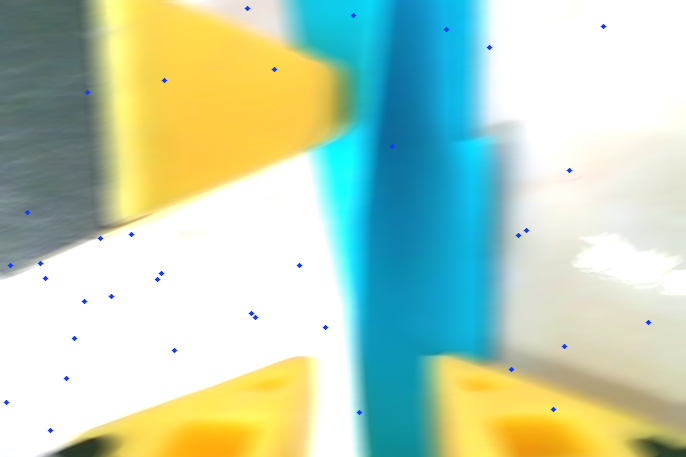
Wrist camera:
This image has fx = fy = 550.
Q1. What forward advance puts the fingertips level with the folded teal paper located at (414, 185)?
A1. Around 0.036 meters.

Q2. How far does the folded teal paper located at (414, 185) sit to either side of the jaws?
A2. Right 0.008 meters.

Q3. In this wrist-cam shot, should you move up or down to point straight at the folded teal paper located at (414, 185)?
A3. Up.

